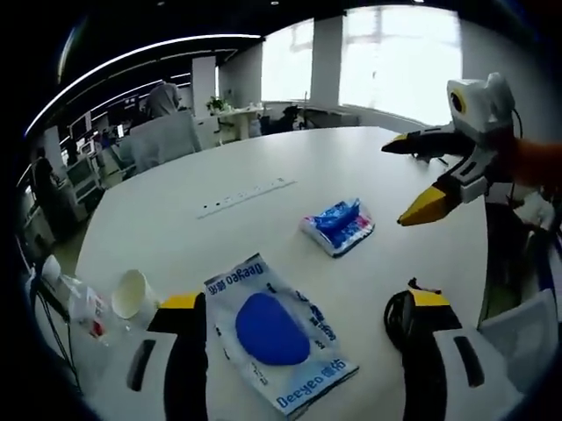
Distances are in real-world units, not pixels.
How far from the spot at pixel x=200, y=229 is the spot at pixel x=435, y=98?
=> 2.509 m
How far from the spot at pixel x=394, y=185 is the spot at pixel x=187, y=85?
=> 6.383 m
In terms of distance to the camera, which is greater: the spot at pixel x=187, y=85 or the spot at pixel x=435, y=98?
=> the spot at pixel x=187, y=85
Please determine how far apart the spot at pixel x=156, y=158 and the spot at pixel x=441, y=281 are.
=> 1.354 m
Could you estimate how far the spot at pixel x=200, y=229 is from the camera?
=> 0.357 m
